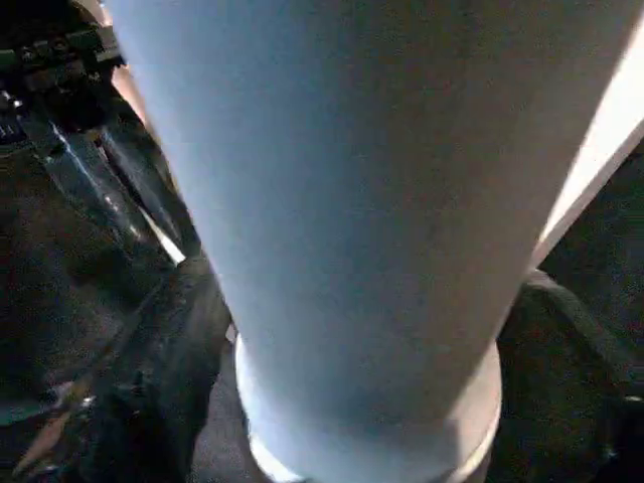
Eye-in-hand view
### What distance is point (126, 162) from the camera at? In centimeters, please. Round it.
19

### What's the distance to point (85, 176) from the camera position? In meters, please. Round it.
0.18

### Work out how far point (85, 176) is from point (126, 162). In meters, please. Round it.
0.02

